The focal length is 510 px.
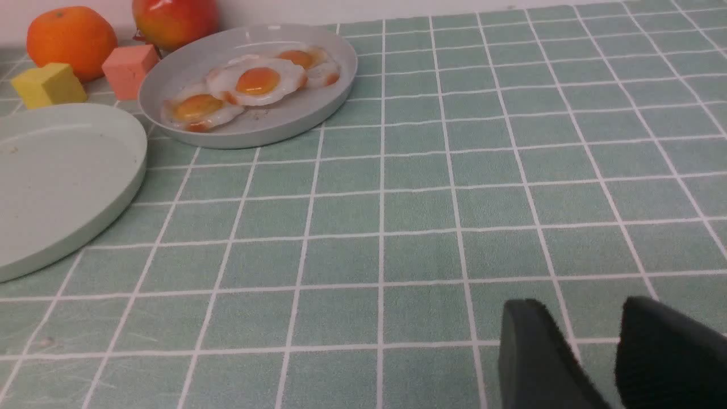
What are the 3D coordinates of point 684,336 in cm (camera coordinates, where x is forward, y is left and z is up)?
(9.2, -5.5, -2.2)

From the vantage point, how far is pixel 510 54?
1.524ft

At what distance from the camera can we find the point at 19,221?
35.3 cm

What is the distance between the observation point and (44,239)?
0.337m

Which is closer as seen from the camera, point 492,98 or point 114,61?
point 492,98

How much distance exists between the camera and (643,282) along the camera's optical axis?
0.893 feet

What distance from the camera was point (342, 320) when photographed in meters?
0.273

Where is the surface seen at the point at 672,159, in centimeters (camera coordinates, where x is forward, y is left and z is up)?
(34.0, -19.5, 3.5)

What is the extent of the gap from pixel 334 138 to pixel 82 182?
18.6cm

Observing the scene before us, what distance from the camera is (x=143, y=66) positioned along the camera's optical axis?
17.65 inches

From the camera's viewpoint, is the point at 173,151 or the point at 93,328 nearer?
the point at 93,328

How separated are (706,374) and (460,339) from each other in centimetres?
17.8

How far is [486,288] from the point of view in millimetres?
279

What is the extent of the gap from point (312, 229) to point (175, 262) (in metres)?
0.085

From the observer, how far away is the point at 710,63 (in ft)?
1.382

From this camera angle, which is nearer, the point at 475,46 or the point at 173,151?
the point at 173,151

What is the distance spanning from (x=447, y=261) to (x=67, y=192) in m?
0.275

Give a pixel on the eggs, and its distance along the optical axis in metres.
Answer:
[255, 83], 0.429 metres
